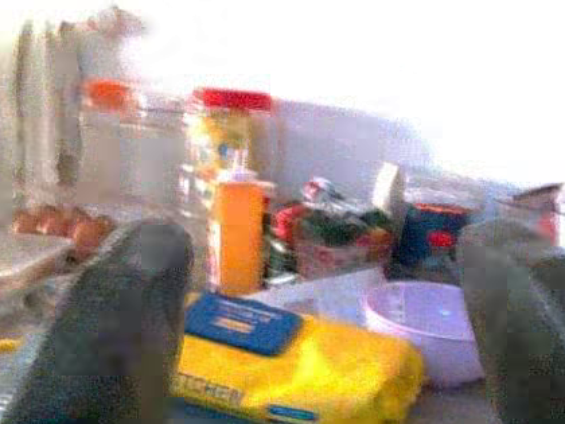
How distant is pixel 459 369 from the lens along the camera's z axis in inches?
16.31

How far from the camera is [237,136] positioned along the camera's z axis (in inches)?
28.39

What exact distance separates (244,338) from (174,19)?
618 mm

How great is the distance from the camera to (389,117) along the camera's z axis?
71.4 cm

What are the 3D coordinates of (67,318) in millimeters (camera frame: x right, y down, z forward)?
(-25, 12, 65)

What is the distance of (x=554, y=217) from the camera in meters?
0.526

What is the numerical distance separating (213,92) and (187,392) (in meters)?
0.460

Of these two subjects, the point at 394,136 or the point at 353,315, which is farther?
the point at 394,136

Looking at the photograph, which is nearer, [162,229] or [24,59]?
[162,229]

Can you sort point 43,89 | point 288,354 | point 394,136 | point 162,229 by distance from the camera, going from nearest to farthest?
1. point 162,229
2. point 288,354
3. point 394,136
4. point 43,89

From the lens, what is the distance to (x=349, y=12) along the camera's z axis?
73.9 cm

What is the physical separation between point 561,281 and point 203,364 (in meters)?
0.332

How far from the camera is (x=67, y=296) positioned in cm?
6.8

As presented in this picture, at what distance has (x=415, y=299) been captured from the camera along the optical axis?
50.3 centimetres

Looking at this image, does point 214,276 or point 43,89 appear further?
point 43,89

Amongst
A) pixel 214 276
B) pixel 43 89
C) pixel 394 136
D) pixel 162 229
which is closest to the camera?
pixel 162 229

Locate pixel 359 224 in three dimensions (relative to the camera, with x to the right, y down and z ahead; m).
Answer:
(0.080, 0.012, 0.560)

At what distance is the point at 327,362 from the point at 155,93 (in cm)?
59.1

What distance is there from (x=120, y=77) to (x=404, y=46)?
1.534ft

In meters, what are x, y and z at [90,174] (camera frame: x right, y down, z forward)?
(-0.310, -0.061, 0.908)

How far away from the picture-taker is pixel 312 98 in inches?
30.08

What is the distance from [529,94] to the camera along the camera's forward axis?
631 mm

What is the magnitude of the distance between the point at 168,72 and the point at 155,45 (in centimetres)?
4.8
